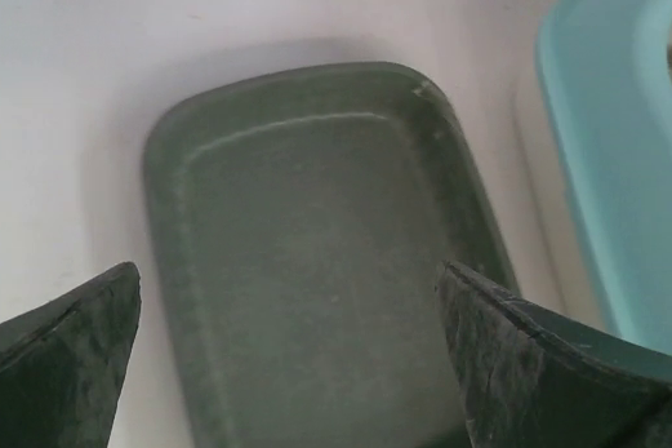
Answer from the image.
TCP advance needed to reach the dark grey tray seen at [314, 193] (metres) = 0.215
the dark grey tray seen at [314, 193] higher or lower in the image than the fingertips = higher
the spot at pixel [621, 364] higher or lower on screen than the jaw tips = lower
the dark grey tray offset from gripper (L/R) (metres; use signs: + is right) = 0.021
